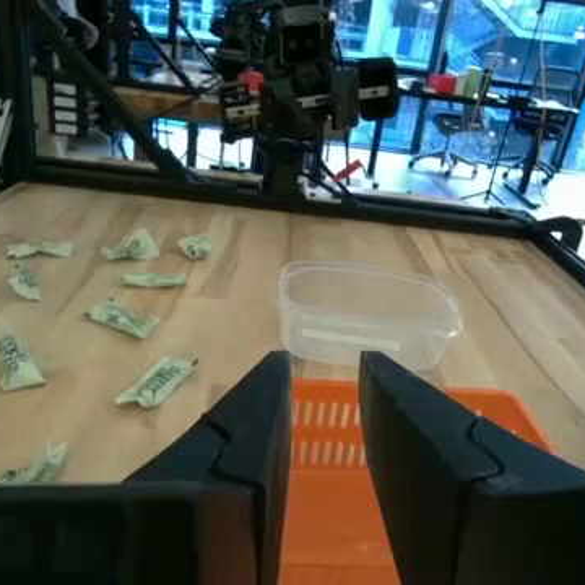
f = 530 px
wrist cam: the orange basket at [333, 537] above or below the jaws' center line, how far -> Down: 0.151 metres.
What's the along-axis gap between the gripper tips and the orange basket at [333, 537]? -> 0.107 metres.
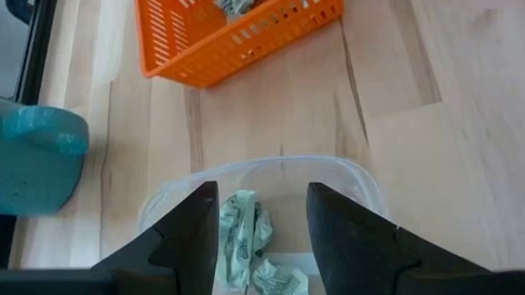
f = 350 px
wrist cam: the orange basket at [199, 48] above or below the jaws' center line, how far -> Up: 0.032 metres.
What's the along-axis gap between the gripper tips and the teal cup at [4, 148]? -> 0.155 metres.
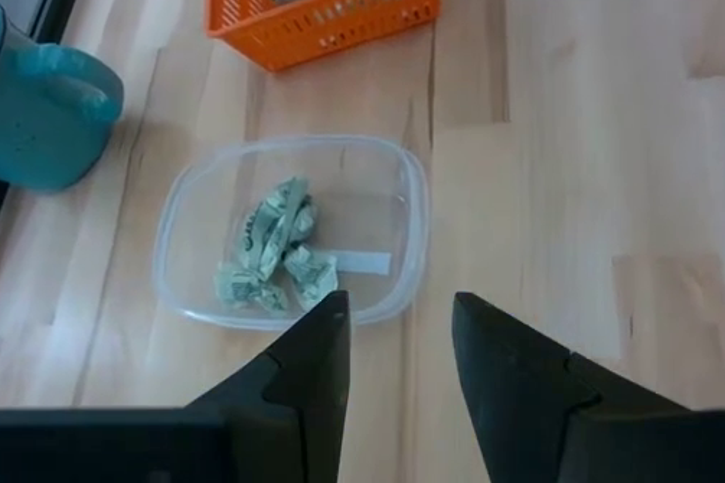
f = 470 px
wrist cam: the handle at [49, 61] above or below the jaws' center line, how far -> Up: 0.057 metres.
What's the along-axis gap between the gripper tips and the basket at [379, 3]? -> 0.213 metres.
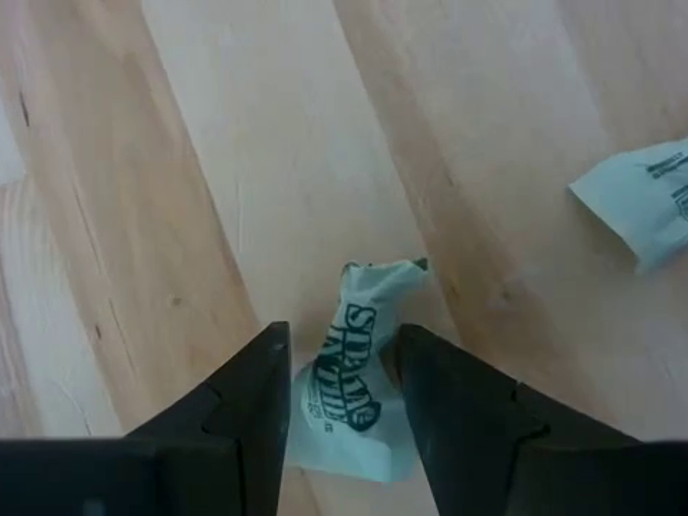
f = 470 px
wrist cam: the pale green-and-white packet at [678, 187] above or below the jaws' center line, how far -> Up: 0.038 metres.
